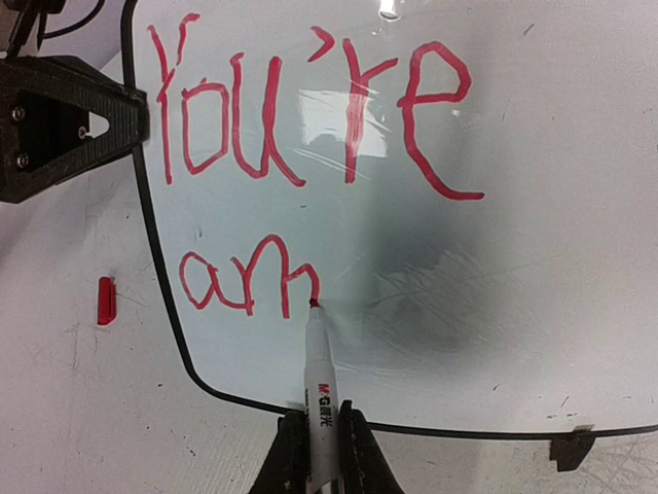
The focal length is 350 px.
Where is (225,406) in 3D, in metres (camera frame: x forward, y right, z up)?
(0.209, -0.062, -0.101)

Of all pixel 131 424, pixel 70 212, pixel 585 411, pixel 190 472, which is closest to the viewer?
pixel 585 411

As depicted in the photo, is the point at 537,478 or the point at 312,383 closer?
the point at 312,383

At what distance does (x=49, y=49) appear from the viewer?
426 millimetres

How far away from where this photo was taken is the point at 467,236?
0.112 m

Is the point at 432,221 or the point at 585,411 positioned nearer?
the point at 432,221

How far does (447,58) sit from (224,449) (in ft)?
0.764

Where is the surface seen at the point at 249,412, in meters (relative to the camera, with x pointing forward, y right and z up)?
(0.206, -0.045, -0.102)

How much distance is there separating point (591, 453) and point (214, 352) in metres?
0.236

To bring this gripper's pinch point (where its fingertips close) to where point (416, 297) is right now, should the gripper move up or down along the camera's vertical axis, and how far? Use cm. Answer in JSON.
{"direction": "up", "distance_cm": 3.4}

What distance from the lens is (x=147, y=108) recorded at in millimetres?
118

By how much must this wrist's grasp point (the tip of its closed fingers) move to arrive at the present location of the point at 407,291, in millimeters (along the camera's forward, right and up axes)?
(33, 30, 36)

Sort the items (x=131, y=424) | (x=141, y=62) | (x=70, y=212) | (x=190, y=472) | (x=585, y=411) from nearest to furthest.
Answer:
(x=141, y=62) < (x=585, y=411) < (x=190, y=472) < (x=131, y=424) < (x=70, y=212)

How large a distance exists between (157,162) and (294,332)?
91mm

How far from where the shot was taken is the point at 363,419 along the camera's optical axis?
0.279ft

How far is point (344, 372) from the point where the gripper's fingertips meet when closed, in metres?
0.060

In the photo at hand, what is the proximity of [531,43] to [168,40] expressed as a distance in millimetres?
119

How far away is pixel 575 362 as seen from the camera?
0.124 metres

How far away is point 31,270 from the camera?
0.306m

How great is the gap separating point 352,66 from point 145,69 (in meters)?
0.077

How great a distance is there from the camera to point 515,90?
3.41 inches

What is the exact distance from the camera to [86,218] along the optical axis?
32.2 cm

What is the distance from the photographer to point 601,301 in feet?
0.357

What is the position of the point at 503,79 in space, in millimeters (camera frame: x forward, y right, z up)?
(86, 54, 50)

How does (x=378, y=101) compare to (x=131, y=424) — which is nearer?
(x=378, y=101)

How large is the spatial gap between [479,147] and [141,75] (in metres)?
0.122

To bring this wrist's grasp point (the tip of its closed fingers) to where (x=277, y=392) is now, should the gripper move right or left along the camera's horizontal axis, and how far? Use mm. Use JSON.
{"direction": "left", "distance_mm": 25}
